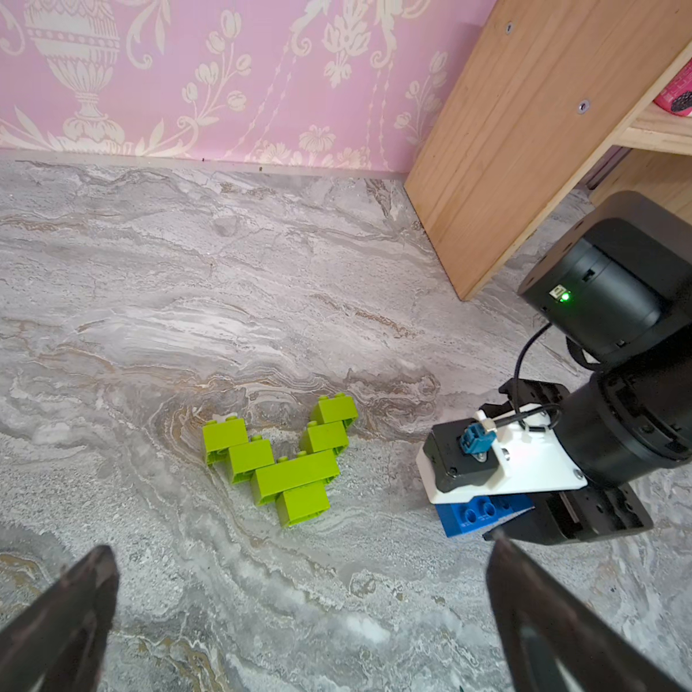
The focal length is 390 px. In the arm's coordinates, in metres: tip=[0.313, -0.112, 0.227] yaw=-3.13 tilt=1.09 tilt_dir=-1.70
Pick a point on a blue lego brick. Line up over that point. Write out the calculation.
Blue lego brick: pixel (472, 515)
Spot straight below the gripper: (224, 601)
Error right in the image ≈ 0.164 m
Error up in the image ≈ 0.047 m
Image right, in the arm's axes = (cos(yaw), sin(yaw)) = (cos(-3.13), sin(-3.13)) = (-1.000, -0.012)
Image up, in the arm's axes = (-sin(yaw), cos(yaw)) = (0.012, -1.000)
Move = error right * image right + error up * image up = 0.164 * (-1.000, -0.012) + 0.047 * (0.012, -1.000) = (-0.163, -0.049) m
New position = tip + move = (0.313, -0.112) + (-0.163, -0.049) = (0.150, -0.161) m
Length of the move = sqrt((-0.163)^2 + (-0.049)^2) = 0.170 m
Lined up before the move (within 0.02 m)? 0.170 >= 0.02, so no
